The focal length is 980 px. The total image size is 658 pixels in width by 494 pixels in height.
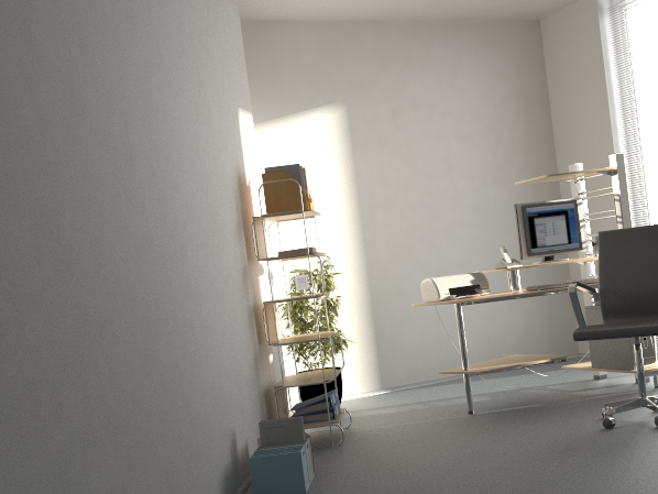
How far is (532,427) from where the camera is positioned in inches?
211

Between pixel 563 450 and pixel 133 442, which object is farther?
pixel 563 450

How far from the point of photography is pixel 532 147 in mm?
8461

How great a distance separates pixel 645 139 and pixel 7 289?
6135 millimetres

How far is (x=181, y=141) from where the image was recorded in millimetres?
4470

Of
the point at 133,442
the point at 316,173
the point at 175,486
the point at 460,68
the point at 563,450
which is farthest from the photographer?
the point at 460,68

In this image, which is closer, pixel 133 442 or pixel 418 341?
pixel 133 442

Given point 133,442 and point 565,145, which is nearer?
point 133,442

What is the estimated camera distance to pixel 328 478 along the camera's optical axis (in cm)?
475

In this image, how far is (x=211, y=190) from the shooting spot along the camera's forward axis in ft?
16.4

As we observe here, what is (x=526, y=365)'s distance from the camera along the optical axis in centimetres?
617

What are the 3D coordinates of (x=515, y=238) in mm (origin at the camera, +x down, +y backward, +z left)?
(-77, -8330, -1607)

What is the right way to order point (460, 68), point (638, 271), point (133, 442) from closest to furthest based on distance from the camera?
point (133, 442) < point (638, 271) < point (460, 68)

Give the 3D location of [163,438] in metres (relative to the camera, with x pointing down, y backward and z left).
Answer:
(0.69, -3.54, 0.60)

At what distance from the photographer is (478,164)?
825 cm

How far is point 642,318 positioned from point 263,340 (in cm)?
224

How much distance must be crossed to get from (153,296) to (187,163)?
1.04 meters

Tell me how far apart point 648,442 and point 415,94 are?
4.24 metres

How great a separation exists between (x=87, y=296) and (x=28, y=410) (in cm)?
59

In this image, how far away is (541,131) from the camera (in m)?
8.50

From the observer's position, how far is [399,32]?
8.06 metres

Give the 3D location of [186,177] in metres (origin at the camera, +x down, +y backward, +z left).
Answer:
(-0.31, -4.48, 0.64)

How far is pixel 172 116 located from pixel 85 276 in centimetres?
154
